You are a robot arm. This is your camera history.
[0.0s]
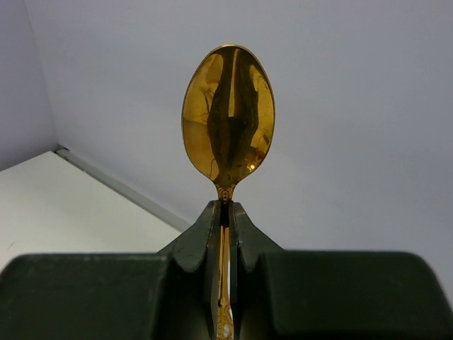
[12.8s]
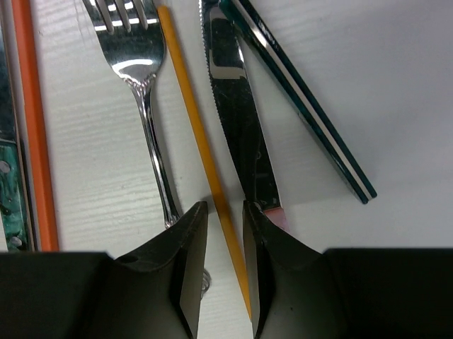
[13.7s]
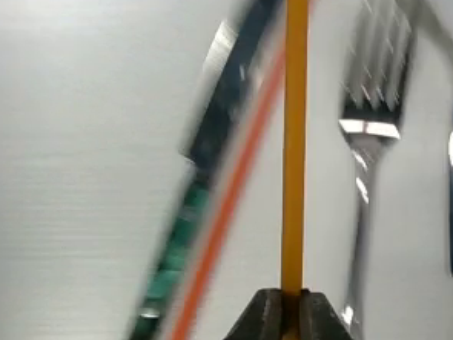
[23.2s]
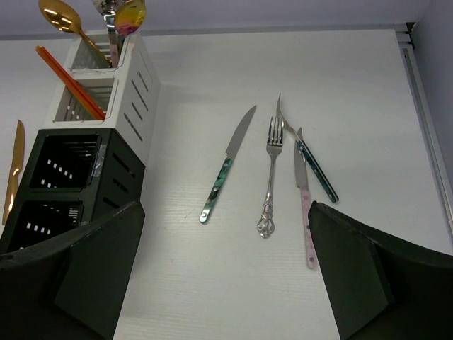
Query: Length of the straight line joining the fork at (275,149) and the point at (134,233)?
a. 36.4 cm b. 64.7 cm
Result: a
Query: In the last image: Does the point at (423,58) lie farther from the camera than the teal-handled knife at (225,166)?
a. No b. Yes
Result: b
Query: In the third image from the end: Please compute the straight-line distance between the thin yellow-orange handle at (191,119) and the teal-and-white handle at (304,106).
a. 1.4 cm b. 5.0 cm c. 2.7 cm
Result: b
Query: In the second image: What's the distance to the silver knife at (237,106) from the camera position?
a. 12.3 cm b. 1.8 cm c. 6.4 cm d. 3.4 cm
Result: a
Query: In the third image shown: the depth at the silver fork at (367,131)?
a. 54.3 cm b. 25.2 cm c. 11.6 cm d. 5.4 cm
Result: b
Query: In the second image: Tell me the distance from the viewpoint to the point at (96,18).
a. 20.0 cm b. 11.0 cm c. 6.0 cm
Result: b
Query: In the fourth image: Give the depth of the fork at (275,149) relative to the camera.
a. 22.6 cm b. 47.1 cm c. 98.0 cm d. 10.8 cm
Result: b
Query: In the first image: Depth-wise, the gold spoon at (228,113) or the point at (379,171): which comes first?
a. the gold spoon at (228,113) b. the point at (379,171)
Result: a
